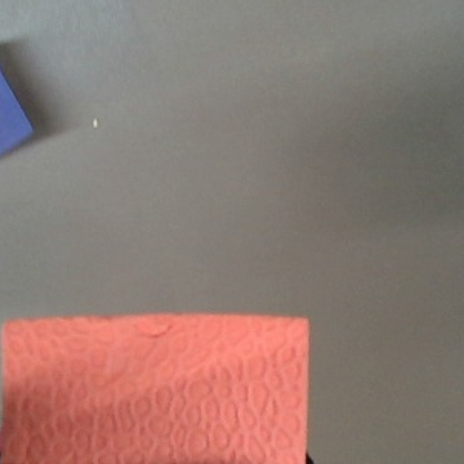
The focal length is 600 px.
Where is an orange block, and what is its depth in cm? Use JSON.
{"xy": [152, 458], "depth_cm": 11.3}
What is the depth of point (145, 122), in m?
0.366
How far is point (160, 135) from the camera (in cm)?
36.8
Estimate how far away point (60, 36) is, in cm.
35.1
